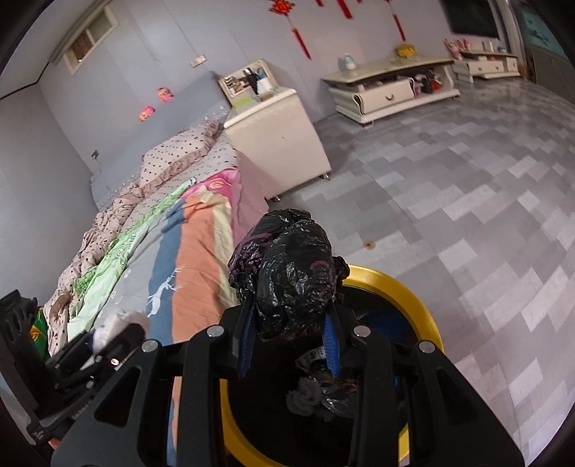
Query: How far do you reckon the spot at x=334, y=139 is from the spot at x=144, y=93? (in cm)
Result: Roughly 204.5cm.
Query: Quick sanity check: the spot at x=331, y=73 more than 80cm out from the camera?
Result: Yes.
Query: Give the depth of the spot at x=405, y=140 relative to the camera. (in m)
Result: Estimated at 1.302m.
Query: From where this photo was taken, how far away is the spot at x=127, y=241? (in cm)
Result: About 86.8cm.
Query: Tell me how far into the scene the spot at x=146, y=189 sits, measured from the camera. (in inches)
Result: Around 60.7in.
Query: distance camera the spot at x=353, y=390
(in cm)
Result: The camera is 28.3cm from the spot at x=353, y=390.
